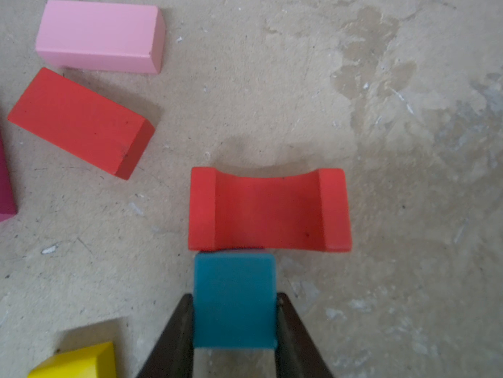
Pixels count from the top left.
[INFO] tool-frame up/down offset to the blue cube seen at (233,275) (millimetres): 18 up
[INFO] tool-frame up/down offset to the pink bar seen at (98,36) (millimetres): 88 up
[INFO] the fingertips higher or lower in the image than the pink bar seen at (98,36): lower
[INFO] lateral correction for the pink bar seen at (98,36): left
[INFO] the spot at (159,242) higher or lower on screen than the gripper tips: higher
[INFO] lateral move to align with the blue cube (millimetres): 2 to the right
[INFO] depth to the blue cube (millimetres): 86
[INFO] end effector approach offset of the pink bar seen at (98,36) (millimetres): 78
